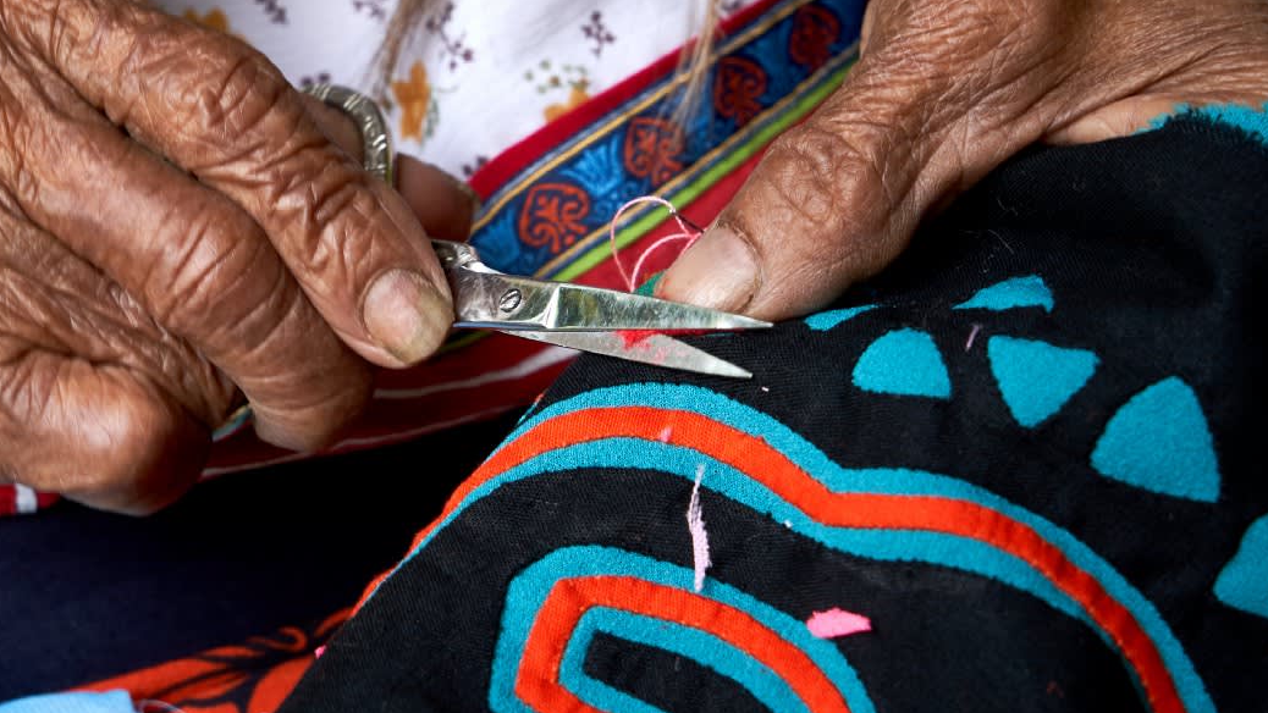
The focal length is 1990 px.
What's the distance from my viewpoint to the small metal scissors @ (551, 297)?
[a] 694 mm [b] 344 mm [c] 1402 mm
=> [b] 344 mm
